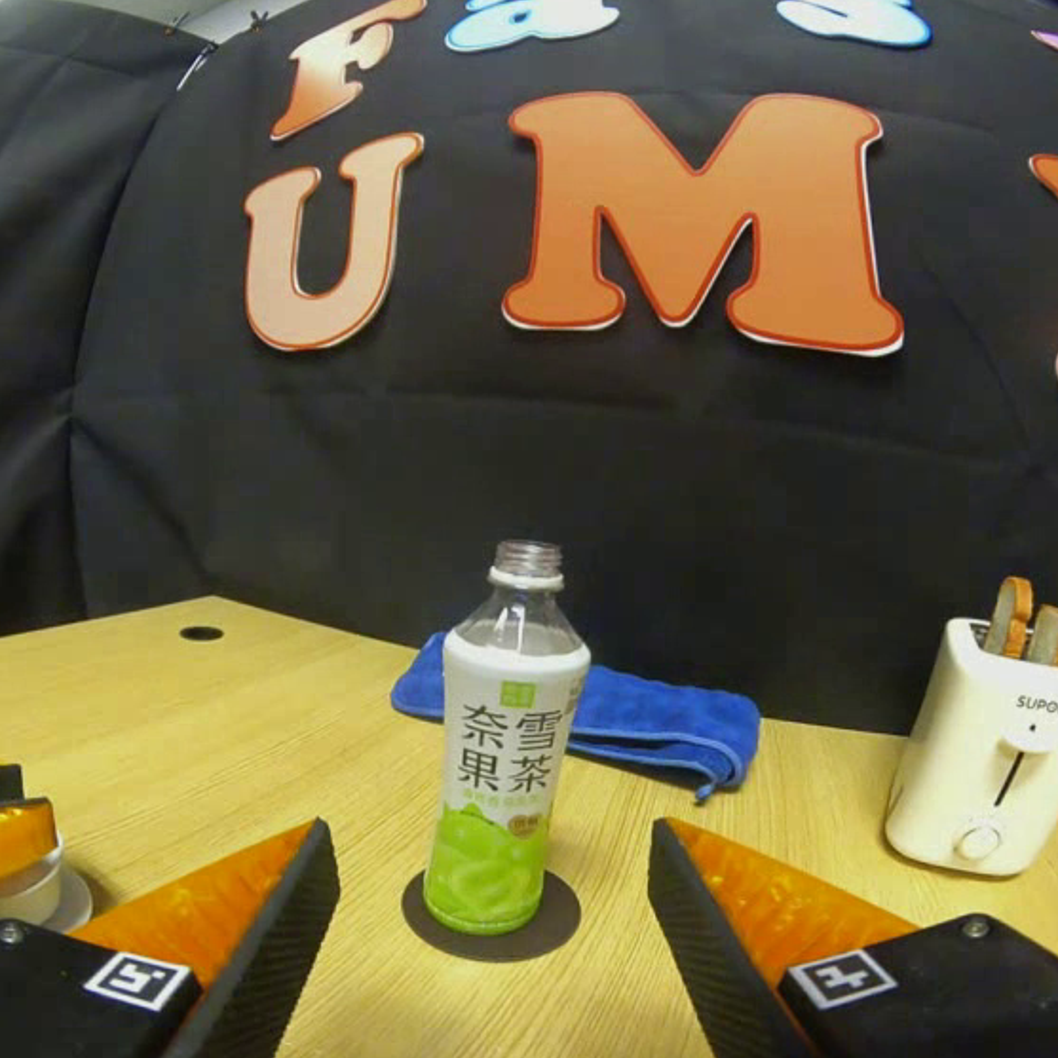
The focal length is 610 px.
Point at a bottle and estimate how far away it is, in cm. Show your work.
Pixel: (504, 745)
Endpoints: (445, 735), (569, 742)
Size in the image = sqrt((569 - 445)**2 + (742 - 735)**2) = 124 px
Actual size ~ 4.8 cm
Distance from the camera = focal length * actual size / size in the image = 610 * 4.8 / 124 = 23.6 cm
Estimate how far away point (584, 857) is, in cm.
31.7
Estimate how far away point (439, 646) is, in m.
0.566
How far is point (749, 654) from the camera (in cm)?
49.5
